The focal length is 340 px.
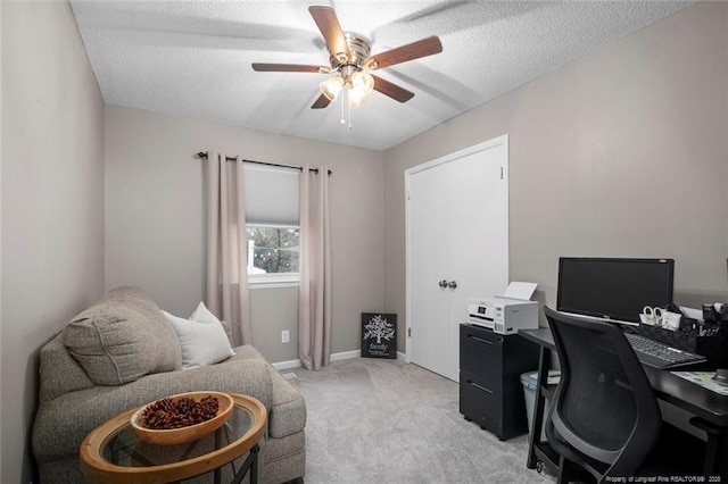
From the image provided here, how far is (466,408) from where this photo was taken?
8.16ft

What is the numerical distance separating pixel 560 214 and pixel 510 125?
0.85m

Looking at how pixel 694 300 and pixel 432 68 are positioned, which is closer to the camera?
pixel 694 300

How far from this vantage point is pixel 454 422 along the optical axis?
96.9 inches

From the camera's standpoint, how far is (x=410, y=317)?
383cm

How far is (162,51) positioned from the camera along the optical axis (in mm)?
2191

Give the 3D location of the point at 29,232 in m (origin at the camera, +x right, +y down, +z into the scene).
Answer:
(-1.21, -0.03, 1.23)

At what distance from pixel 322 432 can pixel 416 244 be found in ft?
6.84

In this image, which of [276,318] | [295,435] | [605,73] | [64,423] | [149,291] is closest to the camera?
[64,423]

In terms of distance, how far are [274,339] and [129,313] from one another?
2213 mm

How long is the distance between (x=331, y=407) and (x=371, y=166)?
2736mm

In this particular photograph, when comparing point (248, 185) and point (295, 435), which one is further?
point (248, 185)

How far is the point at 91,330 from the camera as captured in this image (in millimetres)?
1330

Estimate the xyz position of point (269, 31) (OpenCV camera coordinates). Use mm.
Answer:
(-557, -1238, 2002)

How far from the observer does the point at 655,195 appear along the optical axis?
1942 millimetres

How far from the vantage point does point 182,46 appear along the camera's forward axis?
2135 millimetres

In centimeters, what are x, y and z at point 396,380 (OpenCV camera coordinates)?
(31, 133, 329)

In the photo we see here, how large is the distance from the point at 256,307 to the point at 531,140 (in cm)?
294

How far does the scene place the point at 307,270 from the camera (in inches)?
144

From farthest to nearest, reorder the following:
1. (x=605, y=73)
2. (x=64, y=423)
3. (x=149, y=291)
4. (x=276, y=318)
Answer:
(x=276, y=318), (x=149, y=291), (x=605, y=73), (x=64, y=423)

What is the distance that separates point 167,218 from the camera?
3156mm

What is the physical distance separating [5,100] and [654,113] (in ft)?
9.57
